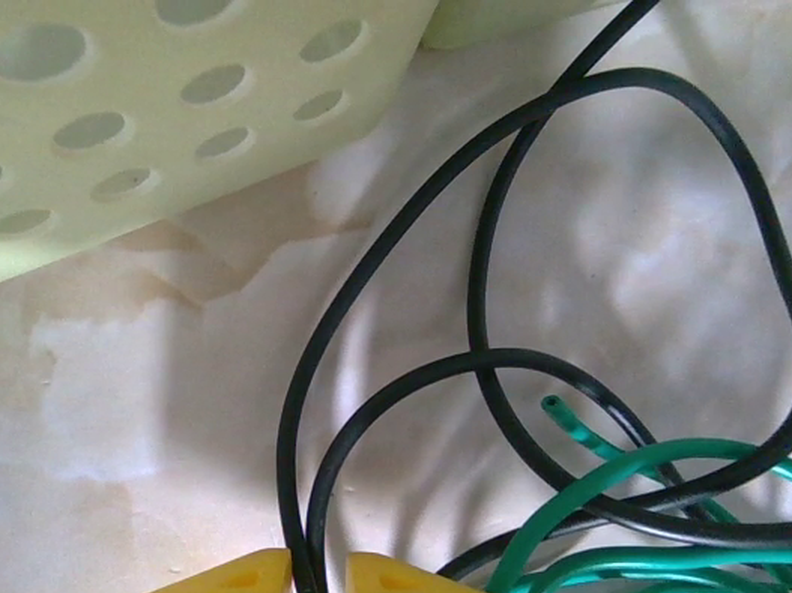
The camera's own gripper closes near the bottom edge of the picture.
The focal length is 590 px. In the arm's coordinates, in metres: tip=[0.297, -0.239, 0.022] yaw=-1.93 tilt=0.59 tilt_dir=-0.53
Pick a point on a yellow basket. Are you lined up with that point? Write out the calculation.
Yellow basket: pixel (71, 150)
Where the gripper would land: (319, 579)
Offset right in the image ≈ -0.032 m
Offset up in the image ≈ 0.055 m
Image right, in the arm's axes = (cos(yaw), sin(yaw)) = (cos(-1.93), sin(-1.93)) = (-0.352, -0.936)
Image up, in the arm's axes = (-sin(yaw), cos(yaw)) = (0.936, -0.352)
Move = offset right · image right + offset up · image up = -0.032 · (-0.352, -0.936) + 0.055 · (0.936, -0.352) = (0.063, 0.011) m
Goal = tip + move = (0.297, -0.239) + (0.063, 0.011) = (0.360, -0.228) m
Length of the move = √(0.063² + 0.011²) = 0.064 m
Lined up (within 0.02 m)? 0.064 ≥ 0.02, so no
